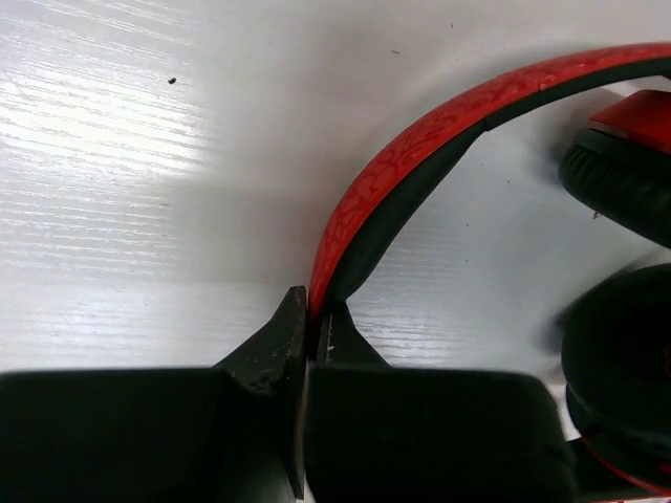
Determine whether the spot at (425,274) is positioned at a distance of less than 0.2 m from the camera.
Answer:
yes
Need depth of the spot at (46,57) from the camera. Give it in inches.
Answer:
about 4.6 in
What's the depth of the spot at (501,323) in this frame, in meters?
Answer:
about 0.186 m
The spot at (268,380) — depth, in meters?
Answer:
about 0.072 m
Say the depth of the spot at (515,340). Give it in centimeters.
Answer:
about 19.1 cm
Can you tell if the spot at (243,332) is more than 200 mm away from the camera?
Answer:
no
